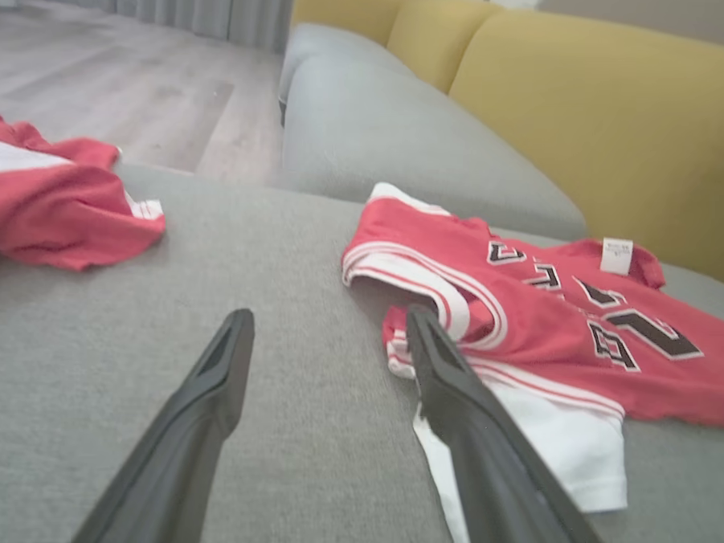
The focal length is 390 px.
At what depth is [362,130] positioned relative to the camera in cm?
76.1

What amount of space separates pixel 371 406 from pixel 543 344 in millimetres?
129

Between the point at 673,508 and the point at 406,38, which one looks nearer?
the point at 673,508

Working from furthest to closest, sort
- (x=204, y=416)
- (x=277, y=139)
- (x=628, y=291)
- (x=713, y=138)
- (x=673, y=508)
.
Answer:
(x=277, y=139)
(x=713, y=138)
(x=628, y=291)
(x=673, y=508)
(x=204, y=416)

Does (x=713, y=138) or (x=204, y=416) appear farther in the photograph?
(x=713, y=138)

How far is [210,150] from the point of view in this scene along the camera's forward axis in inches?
53.54

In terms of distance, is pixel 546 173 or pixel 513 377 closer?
pixel 513 377

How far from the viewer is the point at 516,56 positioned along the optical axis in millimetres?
1236

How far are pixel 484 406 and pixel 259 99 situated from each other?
224.5 cm

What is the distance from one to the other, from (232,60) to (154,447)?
9.985ft

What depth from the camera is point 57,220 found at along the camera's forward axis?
0.232m

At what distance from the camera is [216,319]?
24.0 centimetres

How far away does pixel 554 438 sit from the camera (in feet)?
0.750

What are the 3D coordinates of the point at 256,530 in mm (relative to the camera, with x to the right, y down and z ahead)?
(-45, 112, 160)

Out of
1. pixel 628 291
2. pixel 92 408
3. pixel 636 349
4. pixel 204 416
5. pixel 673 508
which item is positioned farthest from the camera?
pixel 628 291

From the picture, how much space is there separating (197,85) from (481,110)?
1.422 meters

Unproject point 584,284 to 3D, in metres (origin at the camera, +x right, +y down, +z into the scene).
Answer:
(0.187, 0.012, 0.345)

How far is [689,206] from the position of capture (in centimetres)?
70.9

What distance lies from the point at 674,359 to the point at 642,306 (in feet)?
0.210

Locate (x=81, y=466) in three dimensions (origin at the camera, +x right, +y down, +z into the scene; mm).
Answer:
(-122, 85, 156)

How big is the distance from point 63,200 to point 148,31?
323.6cm

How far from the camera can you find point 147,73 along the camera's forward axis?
1.888 m

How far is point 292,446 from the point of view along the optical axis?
0.631ft
